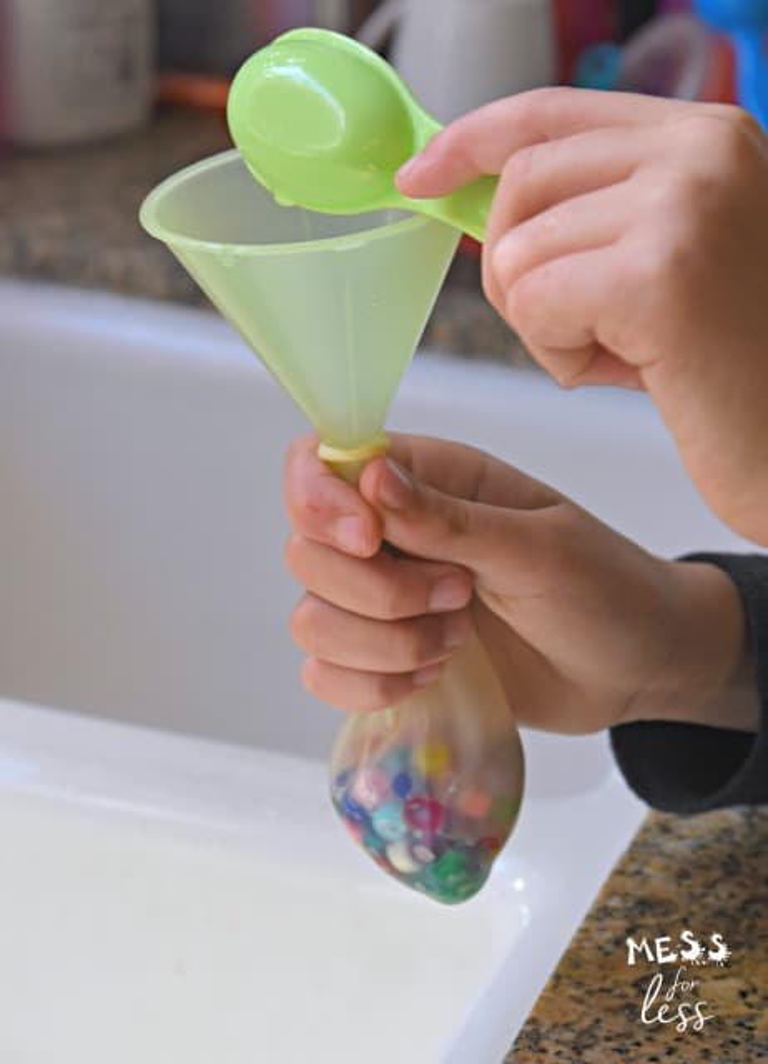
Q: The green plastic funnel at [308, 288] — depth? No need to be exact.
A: 69 centimeters.
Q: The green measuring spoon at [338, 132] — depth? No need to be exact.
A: 70 centimeters.
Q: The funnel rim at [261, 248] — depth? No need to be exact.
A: 68 centimeters.
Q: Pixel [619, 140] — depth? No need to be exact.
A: 67 centimeters.
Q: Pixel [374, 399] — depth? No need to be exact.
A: 74 centimeters.
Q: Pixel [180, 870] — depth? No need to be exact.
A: 83 centimeters.
